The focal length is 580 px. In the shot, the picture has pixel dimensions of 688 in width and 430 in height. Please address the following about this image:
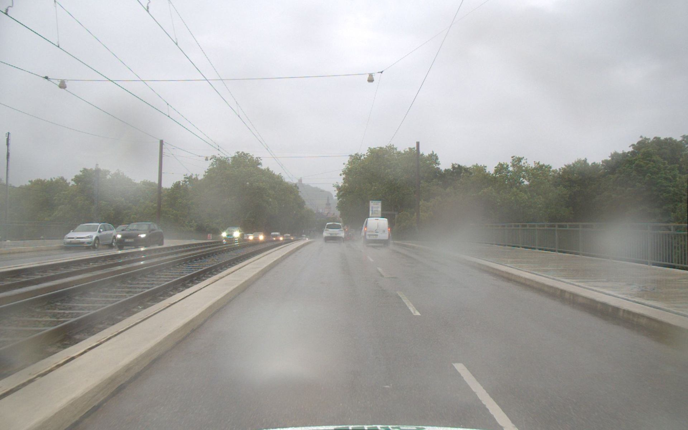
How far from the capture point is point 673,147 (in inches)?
2763

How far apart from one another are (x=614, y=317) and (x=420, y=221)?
2761 inches

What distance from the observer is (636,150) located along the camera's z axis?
7302cm

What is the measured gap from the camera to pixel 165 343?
6.40 m

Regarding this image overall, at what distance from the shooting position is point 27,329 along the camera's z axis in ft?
25.6

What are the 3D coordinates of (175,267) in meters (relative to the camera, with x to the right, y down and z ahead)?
(-5.09, 1.56, 16.86)

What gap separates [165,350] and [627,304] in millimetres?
7454

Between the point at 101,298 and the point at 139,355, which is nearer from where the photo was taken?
the point at 139,355

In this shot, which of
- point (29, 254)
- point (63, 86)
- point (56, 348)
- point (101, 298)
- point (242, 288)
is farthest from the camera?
point (29, 254)

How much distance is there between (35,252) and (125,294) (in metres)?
22.4

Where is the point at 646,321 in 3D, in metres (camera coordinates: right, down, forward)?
(4.45, 1.57, 8.67)

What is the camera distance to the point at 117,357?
5.58m

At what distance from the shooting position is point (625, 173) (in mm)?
61938

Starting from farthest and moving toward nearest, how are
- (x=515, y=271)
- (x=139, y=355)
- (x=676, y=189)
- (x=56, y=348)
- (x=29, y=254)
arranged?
1. (x=676, y=189)
2. (x=29, y=254)
3. (x=515, y=271)
4. (x=56, y=348)
5. (x=139, y=355)

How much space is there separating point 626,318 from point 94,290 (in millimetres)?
9722

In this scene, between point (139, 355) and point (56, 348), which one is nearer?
point (139, 355)

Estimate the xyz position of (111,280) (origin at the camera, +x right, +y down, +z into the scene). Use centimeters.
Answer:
(-505, 138, 1228)

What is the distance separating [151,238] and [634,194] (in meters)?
49.0

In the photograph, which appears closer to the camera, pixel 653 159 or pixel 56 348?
pixel 56 348

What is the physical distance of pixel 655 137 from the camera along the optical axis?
7400 cm

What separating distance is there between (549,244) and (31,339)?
73.2 ft

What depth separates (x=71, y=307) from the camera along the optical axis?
9633mm

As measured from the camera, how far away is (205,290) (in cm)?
1079
